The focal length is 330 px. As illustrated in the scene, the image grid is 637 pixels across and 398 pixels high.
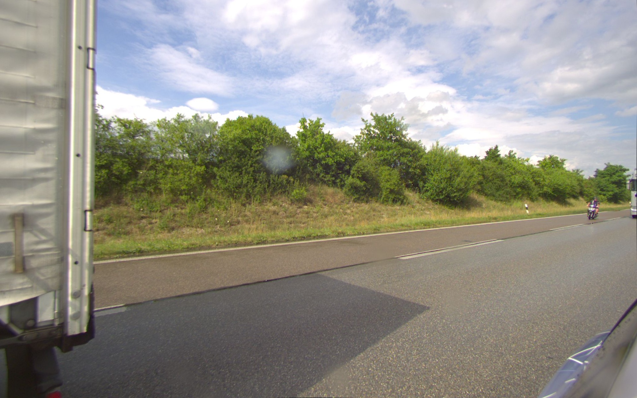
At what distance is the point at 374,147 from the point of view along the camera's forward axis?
30.4 m

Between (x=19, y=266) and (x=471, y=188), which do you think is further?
(x=471, y=188)

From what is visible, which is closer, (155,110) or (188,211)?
(155,110)

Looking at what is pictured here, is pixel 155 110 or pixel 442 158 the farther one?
pixel 442 158

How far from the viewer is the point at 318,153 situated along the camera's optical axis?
2450cm

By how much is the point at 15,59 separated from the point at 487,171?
4417 cm

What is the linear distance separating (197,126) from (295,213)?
279 inches

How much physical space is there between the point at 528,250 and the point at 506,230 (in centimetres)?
580

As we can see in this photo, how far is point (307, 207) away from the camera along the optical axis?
1985 centimetres

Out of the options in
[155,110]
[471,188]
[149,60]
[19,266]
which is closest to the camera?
[155,110]

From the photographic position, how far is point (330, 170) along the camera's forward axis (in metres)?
23.2

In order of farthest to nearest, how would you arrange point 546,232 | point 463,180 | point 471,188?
point 471,188, point 463,180, point 546,232

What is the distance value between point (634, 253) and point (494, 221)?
11.0 m

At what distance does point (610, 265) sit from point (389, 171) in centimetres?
1920

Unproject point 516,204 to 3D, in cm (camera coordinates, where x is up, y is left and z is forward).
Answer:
(-102, -2342, 3814)

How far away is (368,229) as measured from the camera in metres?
13.7

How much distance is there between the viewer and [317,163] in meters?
23.2

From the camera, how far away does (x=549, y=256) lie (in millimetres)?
8375

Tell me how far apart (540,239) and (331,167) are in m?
14.0

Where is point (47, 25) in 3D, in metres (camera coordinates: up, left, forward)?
(0.67, 1.10, 1.35)

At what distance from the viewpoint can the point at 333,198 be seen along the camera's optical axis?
21875 mm

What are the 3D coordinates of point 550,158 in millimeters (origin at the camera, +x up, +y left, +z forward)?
(6213, -41714, 58249)

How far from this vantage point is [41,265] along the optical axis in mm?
6916
